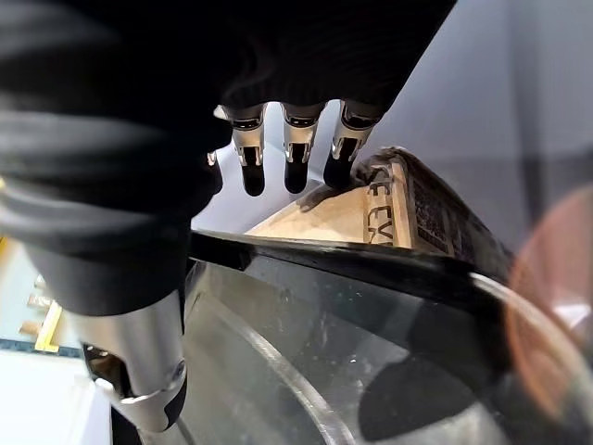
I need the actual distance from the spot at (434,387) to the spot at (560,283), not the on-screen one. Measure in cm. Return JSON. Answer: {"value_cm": 10.1}
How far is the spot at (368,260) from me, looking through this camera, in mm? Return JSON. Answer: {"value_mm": 69}
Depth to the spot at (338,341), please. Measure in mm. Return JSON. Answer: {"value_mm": 116}
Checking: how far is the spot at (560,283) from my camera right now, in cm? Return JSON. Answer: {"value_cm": 13.6}
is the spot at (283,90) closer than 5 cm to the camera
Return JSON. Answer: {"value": false}
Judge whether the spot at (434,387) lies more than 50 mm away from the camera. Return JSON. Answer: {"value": true}
